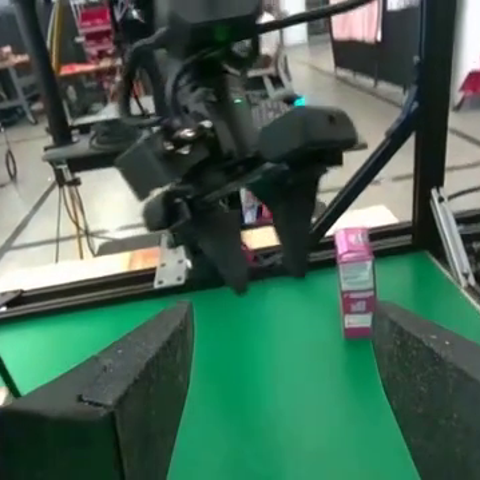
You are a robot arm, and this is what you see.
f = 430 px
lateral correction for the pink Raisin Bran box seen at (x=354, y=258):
right
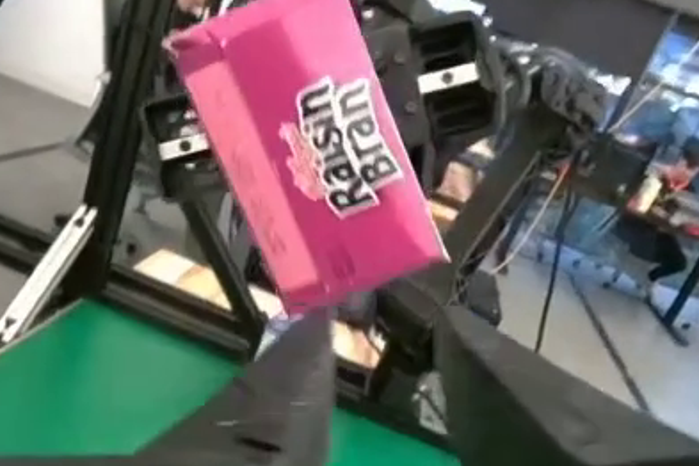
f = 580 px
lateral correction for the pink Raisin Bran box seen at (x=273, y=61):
left
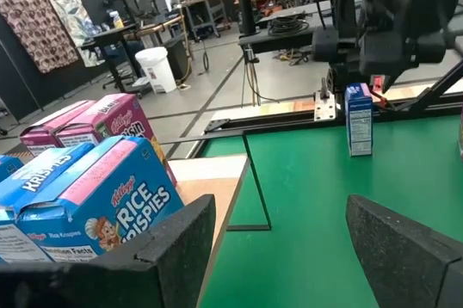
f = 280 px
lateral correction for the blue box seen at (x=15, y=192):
left
